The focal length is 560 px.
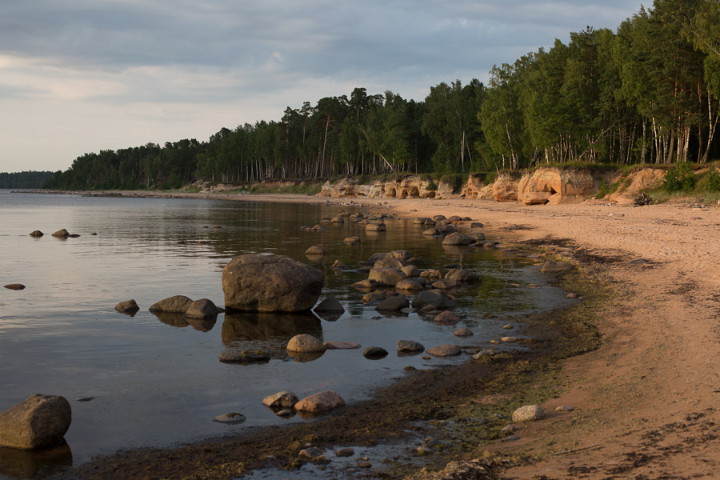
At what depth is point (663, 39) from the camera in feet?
146

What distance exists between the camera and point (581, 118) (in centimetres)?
5675

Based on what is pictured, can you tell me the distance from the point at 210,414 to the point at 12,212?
70.8 metres

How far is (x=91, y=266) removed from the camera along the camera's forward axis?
882 inches

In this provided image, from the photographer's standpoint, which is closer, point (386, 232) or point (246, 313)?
point (246, 313)

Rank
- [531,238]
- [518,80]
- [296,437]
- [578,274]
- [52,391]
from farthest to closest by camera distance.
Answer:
[518,80]
[531,238]
[578,274]
[52,391]
[296,437]

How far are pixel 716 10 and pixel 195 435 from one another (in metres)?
46.8

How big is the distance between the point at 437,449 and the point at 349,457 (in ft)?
3.28

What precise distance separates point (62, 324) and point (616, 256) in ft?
58.4

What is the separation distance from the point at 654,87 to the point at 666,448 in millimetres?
48763

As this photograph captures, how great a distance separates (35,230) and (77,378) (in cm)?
3544

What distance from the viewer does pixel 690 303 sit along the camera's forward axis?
40.3ft

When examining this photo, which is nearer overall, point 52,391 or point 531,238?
point 52,391

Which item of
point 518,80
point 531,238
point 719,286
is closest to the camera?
point 719,286

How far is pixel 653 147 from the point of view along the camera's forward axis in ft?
179

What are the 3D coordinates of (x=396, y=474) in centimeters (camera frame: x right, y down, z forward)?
(37, 240, 575)

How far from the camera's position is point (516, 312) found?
14.0 metres

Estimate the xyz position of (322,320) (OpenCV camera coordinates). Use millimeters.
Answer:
(-937, 1982, 13891)

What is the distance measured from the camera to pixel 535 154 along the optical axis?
68.4m

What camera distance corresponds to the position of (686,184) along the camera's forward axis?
40469 mm

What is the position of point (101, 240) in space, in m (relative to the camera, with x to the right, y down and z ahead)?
(-15.06, 0.02, 32.78)

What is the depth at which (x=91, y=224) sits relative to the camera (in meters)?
46.9

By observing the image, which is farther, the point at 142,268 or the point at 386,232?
the point at 386,232
